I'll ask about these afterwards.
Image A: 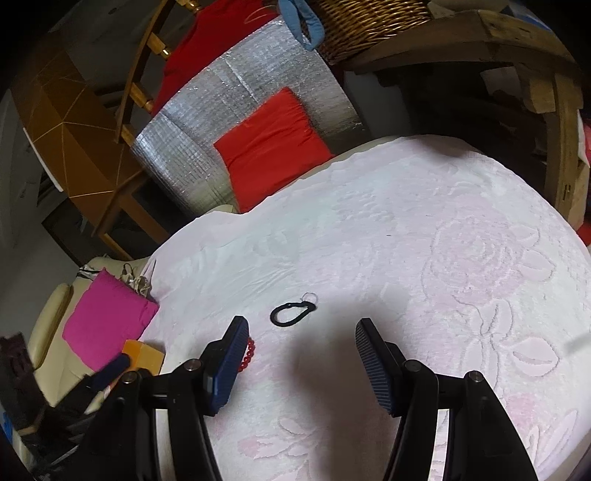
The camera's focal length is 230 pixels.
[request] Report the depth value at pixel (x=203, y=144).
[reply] around 883 millimeters
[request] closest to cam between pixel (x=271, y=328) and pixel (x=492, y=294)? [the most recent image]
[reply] pixel (x=492, y=294)
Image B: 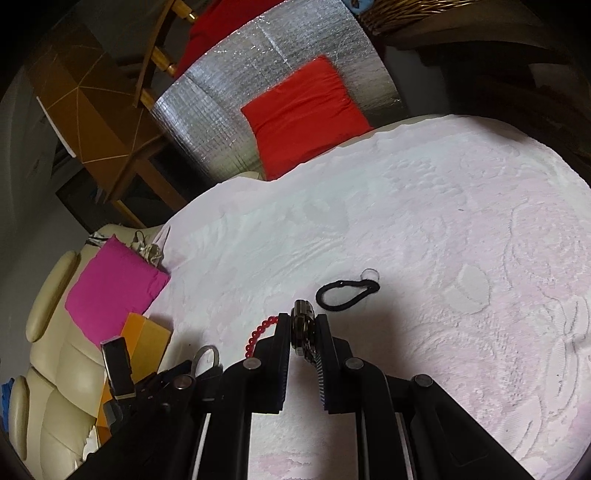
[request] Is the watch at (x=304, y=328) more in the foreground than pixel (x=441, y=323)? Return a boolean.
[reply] true
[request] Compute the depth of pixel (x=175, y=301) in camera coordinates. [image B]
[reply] around 472 millimeters
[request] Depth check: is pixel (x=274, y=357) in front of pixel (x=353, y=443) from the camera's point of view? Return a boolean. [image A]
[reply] false
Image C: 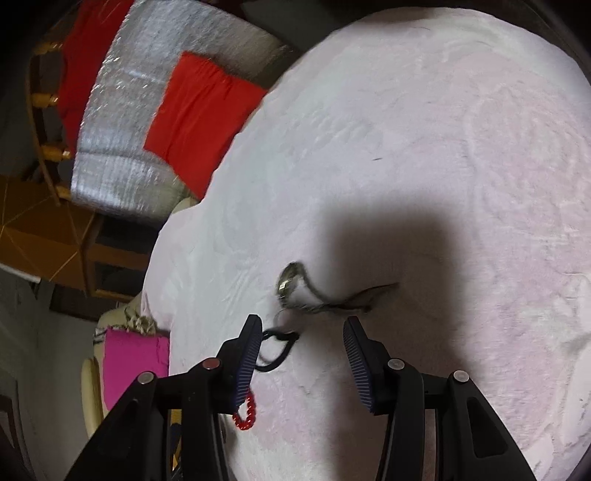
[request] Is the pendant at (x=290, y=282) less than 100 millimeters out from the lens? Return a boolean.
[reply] false
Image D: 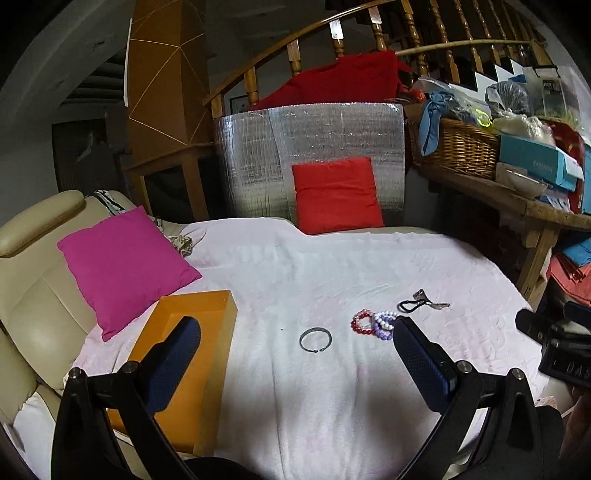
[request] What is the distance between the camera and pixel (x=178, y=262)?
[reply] around 673 millimeters
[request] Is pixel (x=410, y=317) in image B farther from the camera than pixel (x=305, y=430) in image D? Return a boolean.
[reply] false
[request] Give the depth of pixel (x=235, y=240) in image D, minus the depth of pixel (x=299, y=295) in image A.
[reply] 500 millimeters
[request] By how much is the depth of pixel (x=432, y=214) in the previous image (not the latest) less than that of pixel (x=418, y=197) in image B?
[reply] 147 millimeters
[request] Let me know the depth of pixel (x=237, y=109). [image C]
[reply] around 508 millimeters
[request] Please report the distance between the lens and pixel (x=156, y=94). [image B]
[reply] around 761 millimeters
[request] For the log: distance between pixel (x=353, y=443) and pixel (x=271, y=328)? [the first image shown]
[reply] around 188 millimeters
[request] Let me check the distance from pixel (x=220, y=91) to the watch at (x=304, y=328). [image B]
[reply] around 1017 millimeters
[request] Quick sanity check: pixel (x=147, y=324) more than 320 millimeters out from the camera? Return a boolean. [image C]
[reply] true
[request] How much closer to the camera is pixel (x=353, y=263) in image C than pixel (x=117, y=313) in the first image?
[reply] 454 millimeters
